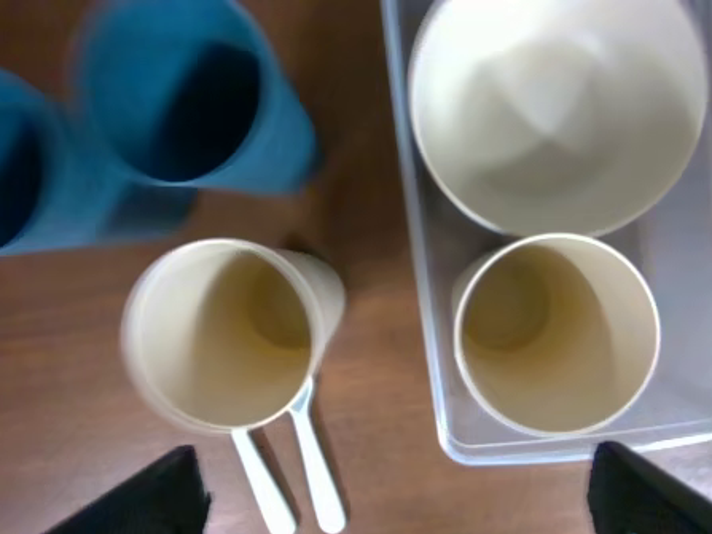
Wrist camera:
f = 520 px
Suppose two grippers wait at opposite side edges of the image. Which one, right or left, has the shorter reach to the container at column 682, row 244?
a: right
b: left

a

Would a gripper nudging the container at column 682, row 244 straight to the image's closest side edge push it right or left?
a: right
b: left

a

